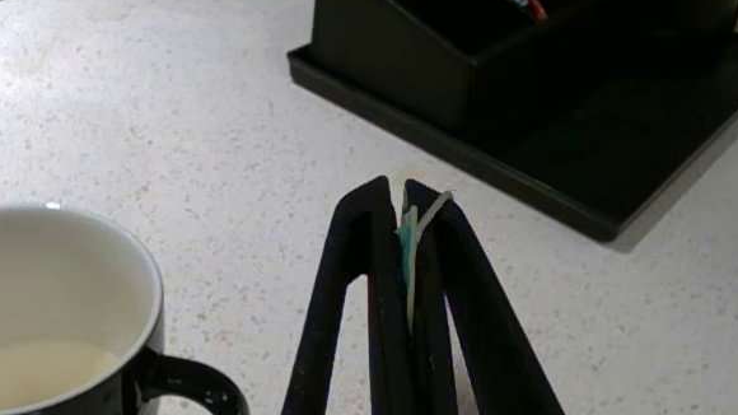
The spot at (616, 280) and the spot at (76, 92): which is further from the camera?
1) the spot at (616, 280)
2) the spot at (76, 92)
2)
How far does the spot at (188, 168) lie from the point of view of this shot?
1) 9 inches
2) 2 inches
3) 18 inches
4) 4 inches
3)
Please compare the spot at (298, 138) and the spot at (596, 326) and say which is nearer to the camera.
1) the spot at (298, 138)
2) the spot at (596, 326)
2)
